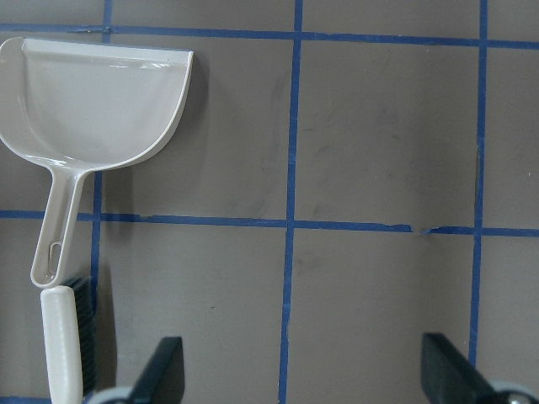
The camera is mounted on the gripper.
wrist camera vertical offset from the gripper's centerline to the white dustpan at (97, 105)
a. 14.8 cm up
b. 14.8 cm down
a. 14.8 cm up
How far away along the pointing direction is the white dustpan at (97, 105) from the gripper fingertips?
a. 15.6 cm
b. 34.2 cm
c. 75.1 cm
b. 34.2 cm
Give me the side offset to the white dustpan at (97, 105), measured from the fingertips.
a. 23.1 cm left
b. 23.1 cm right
a. 23.1 cm left
